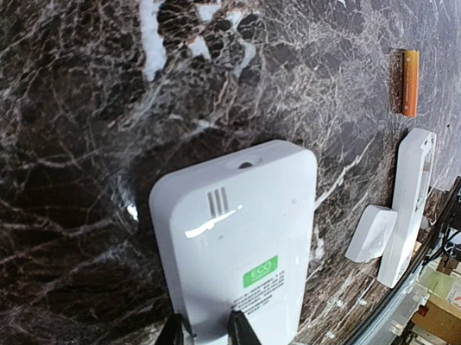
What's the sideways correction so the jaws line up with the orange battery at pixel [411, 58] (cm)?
Approximately 12.5 centimetres to the right.
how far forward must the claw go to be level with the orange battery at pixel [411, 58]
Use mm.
Looks like 93 millimetres.
